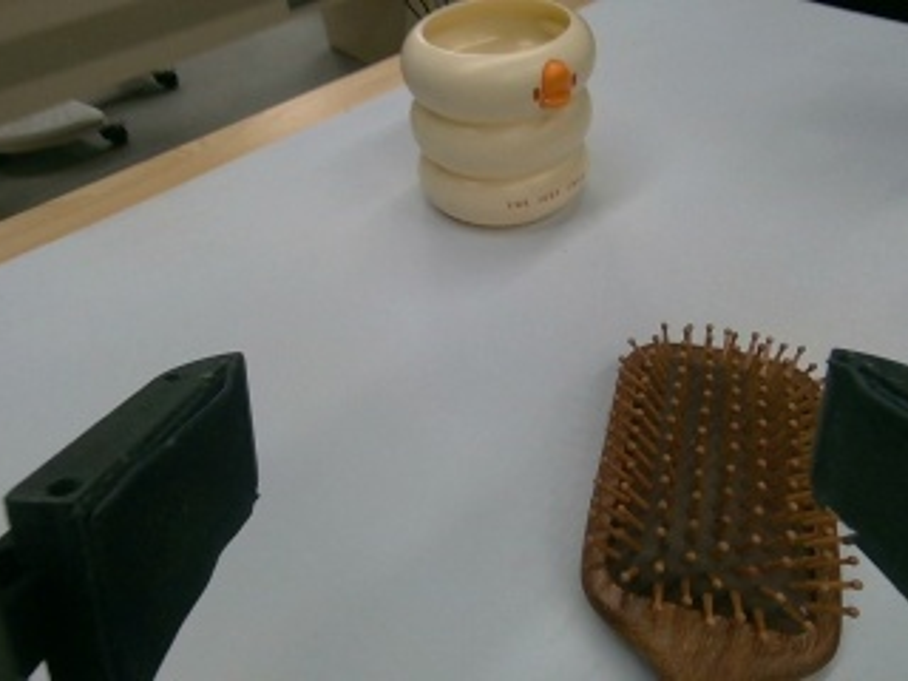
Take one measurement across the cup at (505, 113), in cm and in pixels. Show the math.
Actual size ≈ 9.5 cm
Edge pixels: (412, 113), (588, 113)
Apparent size = 588 − 412 = 176 px
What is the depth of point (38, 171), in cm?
166.1
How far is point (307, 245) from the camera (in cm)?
36.7
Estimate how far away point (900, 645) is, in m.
0.197
